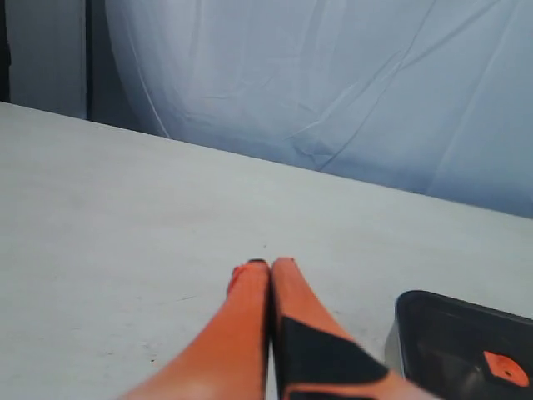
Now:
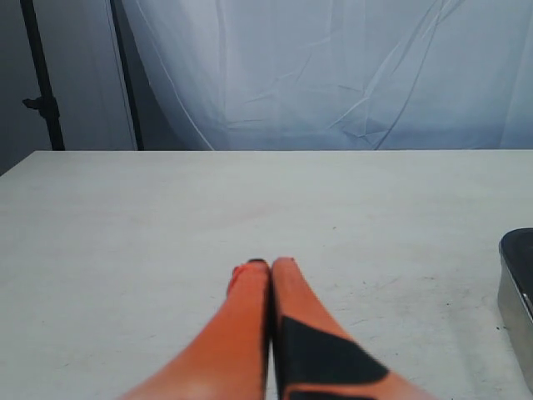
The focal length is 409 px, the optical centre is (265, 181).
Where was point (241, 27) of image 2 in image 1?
[219, 26]
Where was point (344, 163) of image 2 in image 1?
[287, 180]
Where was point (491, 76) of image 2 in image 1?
[433, 129]
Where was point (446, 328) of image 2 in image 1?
hidden
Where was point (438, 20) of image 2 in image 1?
[400, 69]
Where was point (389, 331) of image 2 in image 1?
hidden
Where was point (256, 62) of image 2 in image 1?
[226, 63]
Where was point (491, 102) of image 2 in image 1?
[427, 152]
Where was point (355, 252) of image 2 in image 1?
hidden
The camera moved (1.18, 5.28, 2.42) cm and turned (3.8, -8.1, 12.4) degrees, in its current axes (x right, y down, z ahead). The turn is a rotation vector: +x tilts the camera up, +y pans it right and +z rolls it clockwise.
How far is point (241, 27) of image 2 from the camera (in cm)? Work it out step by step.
Same point in image 1: (219, 26)
Lens distortion: small
Corrected for the turn = (219, 26) rotated by (-3.8, 8.1, -12.4) degrees = (249, 64)
Parallax in y = 64 − 27 = 37 px
Pixels from centre = 64 − 181 = -117 px
Depth = (focal length × move down − pixels from centre × move ahead) ÷ parallax = (409 × 5.28 − (-117) × 2.42) ÷ 37 = (2159.52 − (-283.14)) ÷ 37 = 2442.66 ÷ 37 = 66.0 cm
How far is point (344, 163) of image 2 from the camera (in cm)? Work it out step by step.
Same point in image 1: (287, 180)
Lens distortion: small
Corrected for the turn = (287, 180) rotated by (-3.8, 8.1, -12.4) degrees = (348, 196)
Parallax in y = 196 − 163 = 33 px
Pixels from centre = 196 − 181 = 15 px
Depth = (focal length × move down − pixels from centre × move ahead) ÷ parallax = (409 × 5.28 − 15 × 2.42) ÷ 33 = (2159.52 − 36.3) ÷ 33 = 2123.22 ÷ 33 = 64.3 cm
